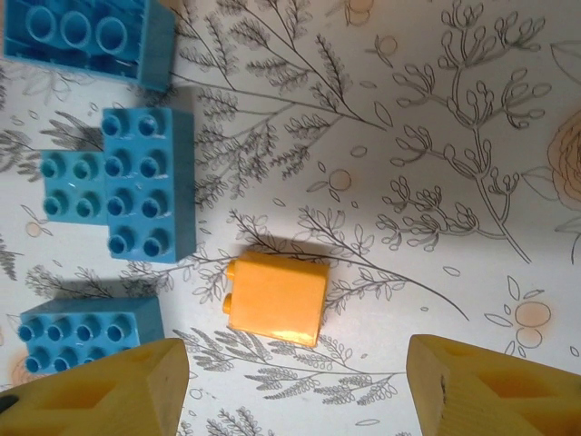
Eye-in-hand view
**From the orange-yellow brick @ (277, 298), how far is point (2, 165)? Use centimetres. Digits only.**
16.0

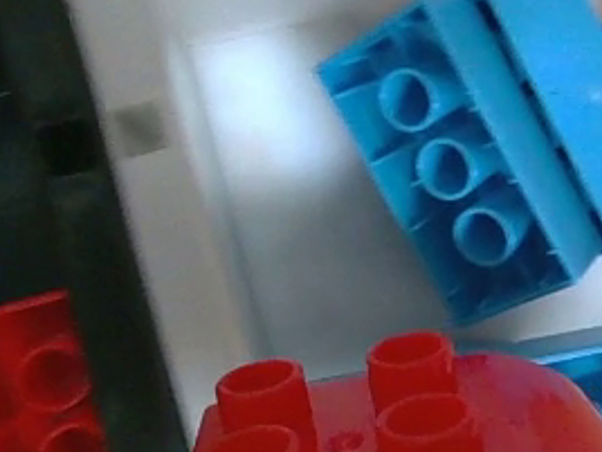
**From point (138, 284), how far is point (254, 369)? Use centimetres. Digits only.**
2.9

